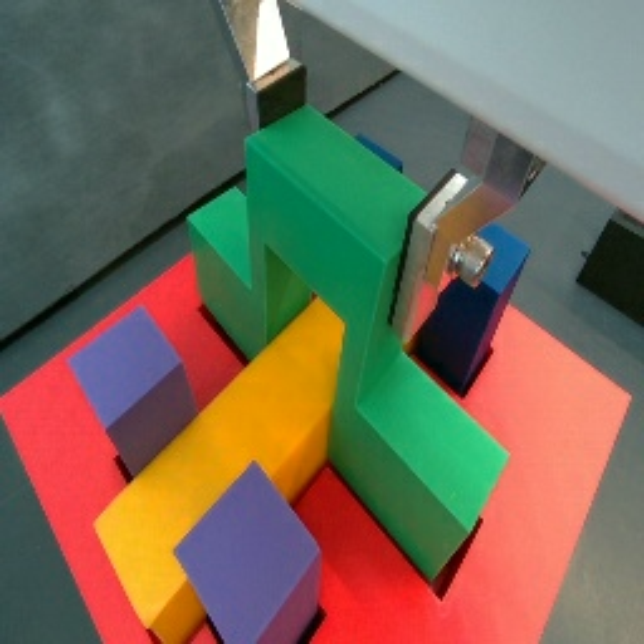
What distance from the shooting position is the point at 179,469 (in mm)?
149

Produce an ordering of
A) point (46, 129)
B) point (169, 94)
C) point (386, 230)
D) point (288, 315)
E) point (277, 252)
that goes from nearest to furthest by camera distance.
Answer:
point (386, 230) < point (277, 252) < point (288, 315) < point (46, 129) < point (169, 94)

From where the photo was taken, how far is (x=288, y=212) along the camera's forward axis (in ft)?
0.435

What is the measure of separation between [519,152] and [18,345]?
325 millimetres

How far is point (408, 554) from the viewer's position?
0.165 meters

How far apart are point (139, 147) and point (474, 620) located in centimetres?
33.3

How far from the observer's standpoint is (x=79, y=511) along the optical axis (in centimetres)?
16.7

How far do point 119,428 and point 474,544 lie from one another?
14.2cm

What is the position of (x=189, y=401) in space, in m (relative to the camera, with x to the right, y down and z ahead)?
(-0.048, 0.022, 0.152)

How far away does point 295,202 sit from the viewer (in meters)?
0.127

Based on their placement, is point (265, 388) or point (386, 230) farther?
point (265, 388)

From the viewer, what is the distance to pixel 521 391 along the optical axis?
200 mm

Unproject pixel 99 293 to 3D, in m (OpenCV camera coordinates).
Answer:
(-0.168, -0.019, 0.306)

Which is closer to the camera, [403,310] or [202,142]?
[403,310]

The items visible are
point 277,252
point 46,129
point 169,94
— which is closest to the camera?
point 277,252

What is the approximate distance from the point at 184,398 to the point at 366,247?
8.3 cm

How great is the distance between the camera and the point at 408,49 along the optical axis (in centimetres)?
7.3

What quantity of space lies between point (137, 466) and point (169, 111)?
26.7 centimetres

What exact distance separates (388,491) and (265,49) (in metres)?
0.131

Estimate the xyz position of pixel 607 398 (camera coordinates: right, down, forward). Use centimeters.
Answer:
(14.9, 2.8, 19.8)

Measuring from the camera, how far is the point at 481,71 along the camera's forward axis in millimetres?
64

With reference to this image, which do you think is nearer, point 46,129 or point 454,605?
point 454,605

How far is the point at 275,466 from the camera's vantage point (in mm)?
149
